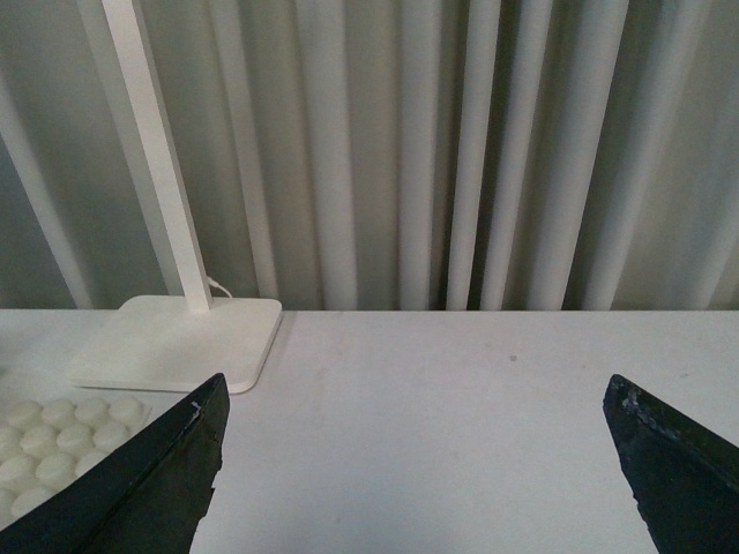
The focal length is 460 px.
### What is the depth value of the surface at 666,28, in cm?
44.8 cm

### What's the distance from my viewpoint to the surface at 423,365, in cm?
51.6 cm

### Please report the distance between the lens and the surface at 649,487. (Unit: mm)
85 mm

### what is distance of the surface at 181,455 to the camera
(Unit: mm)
78 mm

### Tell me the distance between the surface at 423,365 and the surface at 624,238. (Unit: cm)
29.0 cm

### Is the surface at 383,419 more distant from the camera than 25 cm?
Yep

